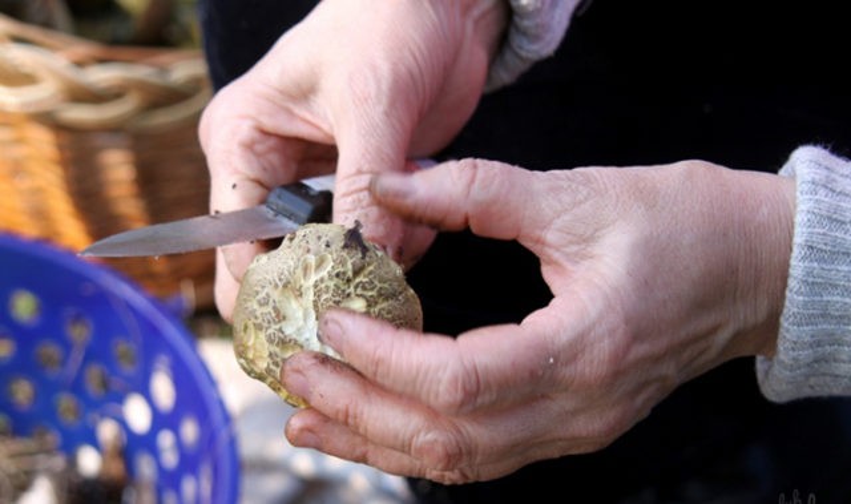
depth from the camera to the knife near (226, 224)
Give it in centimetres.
50.5 cm
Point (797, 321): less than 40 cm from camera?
no
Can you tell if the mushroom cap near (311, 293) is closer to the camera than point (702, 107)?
yes
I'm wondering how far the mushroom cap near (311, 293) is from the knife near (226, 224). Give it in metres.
0.053 m
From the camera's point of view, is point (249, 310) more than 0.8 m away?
no
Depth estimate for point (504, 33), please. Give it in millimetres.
598 mm
